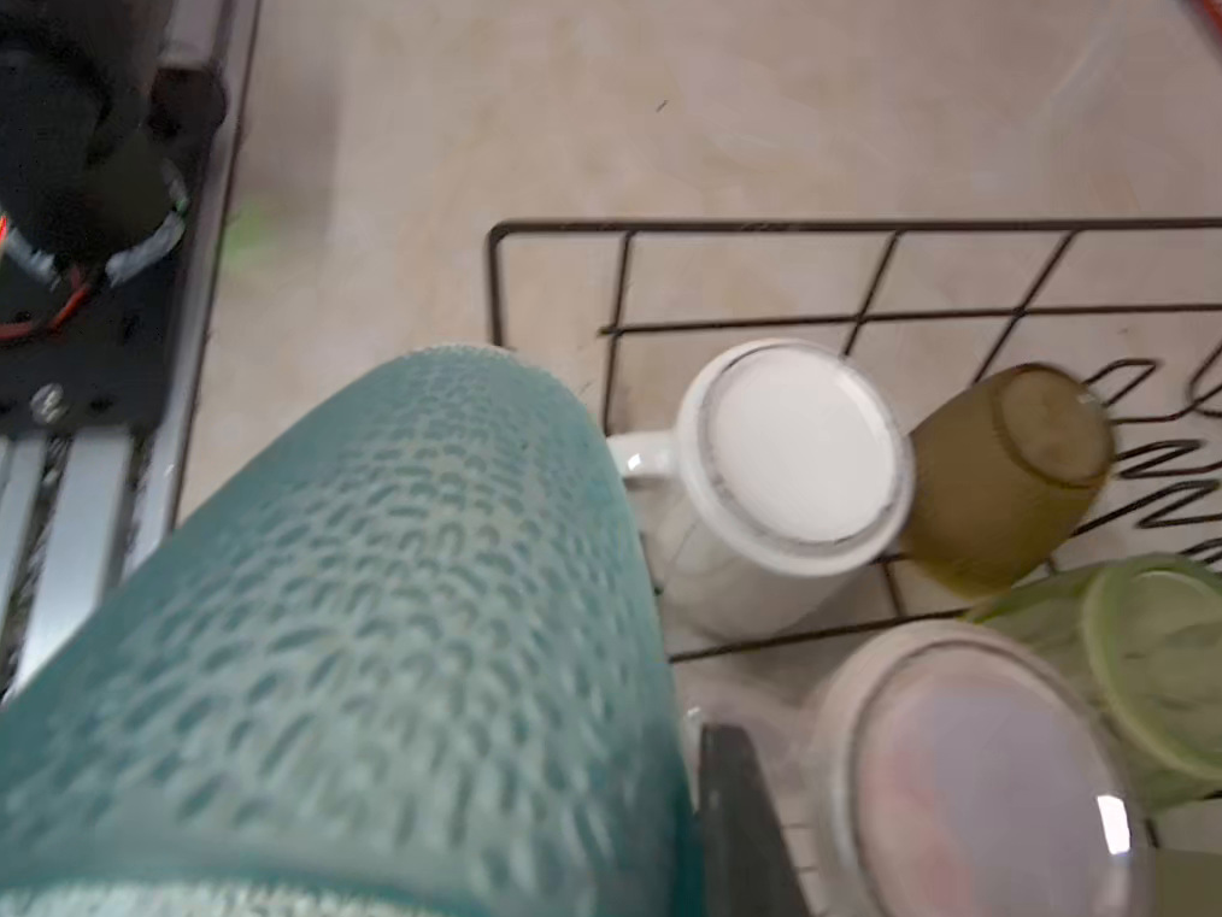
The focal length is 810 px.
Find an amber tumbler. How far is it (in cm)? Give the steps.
Pixel: (1014, 453)
Endpoints: (915, 559), (1088, 386)
Apparent span = √((1088 − 915)² + (559 − 386)²) = 245 px
Real span ≈ 9.3 cm
Distance = focal length × real span ÷ apparent span = 810 × 9.3 ÷ 245 = 30.7 cm
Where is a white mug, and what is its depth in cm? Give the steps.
Pixel: (780, 458)
Endpoints: (688, 389), (840, 587)
Apparent span = √((840 − 688)² + (587 − 389)²) = 250 px
Real span ≈ 7.7 cm
Distance = focal length × real span ÷ apparent span = 810 × 7.7 ÷ 250 = 24.9 cm
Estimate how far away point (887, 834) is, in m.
0.182
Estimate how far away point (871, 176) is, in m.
0.505
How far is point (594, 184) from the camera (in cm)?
45.4
